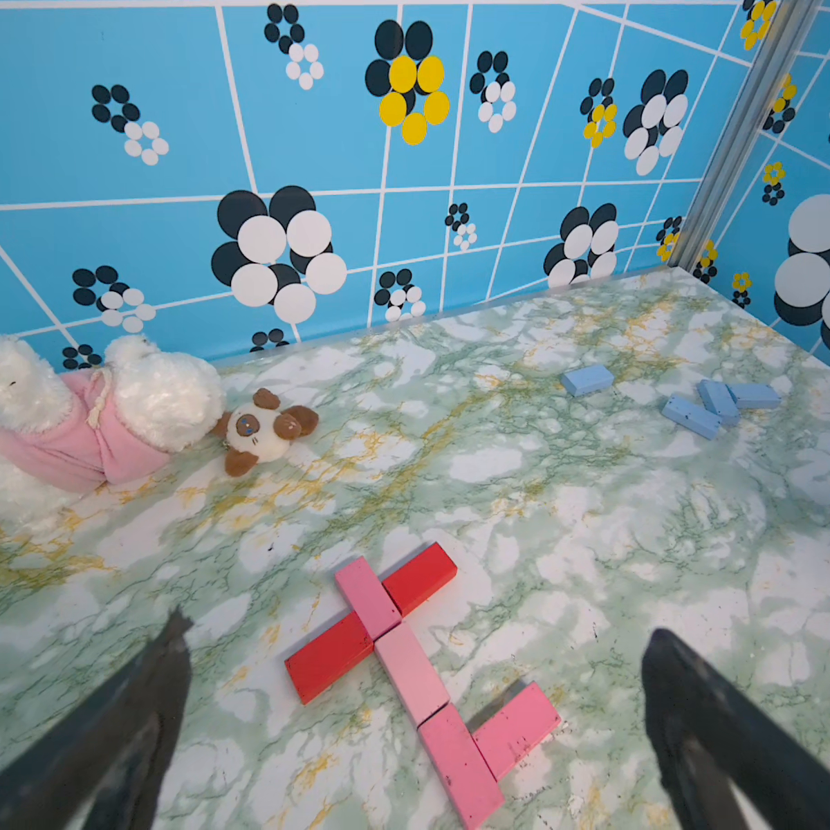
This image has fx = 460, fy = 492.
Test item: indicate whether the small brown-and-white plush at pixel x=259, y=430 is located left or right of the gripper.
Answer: Left, as far as I can tell.
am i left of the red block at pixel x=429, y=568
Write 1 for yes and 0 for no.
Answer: 1
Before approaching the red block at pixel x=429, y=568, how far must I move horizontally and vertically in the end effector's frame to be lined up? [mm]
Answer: Aligning the claw with the red block at pixel x=429, y=568 in the gripper's frame takes 20 mm to the right and 226 mm down.
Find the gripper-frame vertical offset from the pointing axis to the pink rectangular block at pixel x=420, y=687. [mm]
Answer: The gripper's vertical error to the pink rectangular block at pixel x=420, y=687, expressed in its own frame, is 253 mm down.
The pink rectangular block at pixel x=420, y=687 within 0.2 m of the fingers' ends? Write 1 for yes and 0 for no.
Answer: 0
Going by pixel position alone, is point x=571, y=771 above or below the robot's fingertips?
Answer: In the picture, point x=571, y=771 is below the robot's fingertips.
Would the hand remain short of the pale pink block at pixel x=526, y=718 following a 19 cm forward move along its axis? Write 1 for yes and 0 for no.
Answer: 0
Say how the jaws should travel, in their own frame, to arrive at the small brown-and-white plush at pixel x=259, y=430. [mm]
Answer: Move the gripper 153 mm to the left, 160 mm down and 346 mm forward.
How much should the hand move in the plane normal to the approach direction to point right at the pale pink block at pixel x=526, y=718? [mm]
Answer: The alignment correction needed for the pale pink block at pixel x=526, y=718 in the gripper's frame is 85 mm to the right and 260 mm down.
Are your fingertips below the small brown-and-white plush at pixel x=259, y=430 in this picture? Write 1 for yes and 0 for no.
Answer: 1.
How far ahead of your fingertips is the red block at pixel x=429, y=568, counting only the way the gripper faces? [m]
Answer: 0.23 m along the approach axis.
